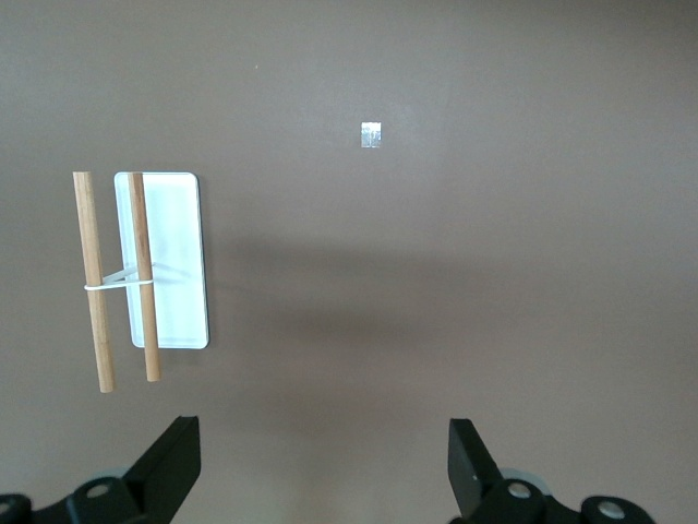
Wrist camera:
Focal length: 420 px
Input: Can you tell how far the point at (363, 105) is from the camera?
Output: 52.3 cm
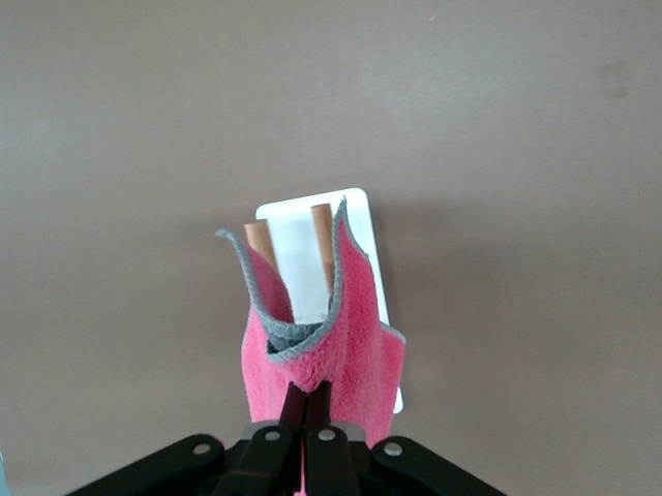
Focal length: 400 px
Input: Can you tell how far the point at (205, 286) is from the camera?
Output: 41.0 cm
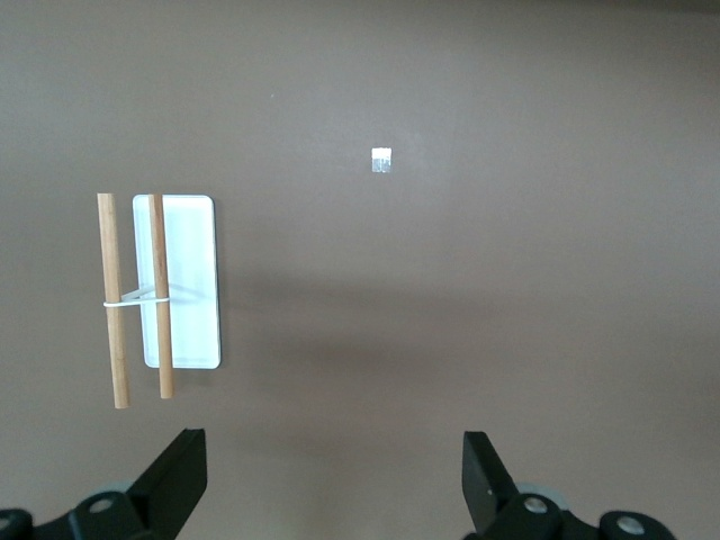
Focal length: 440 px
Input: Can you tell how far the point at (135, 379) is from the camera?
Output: 62.6 cm
